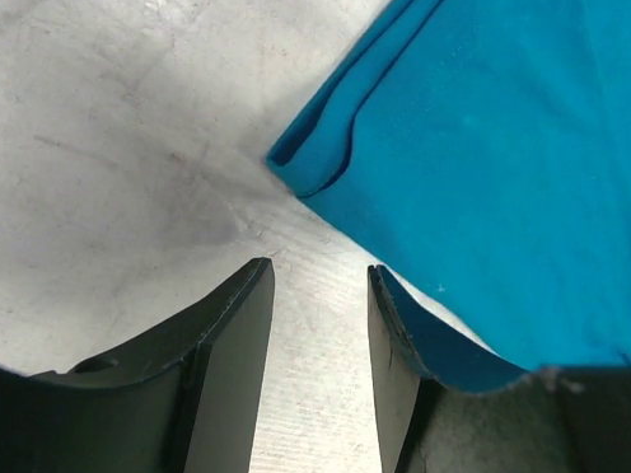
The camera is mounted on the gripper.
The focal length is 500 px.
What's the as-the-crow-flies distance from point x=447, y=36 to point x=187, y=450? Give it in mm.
About 140 mm
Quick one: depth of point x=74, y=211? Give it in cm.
About 13.2 cm
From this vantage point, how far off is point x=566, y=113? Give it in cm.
About 19.8 cm
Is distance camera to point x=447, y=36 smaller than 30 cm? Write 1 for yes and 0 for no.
1
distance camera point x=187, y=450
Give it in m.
About 0.071 m
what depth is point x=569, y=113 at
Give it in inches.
About 7.8 in
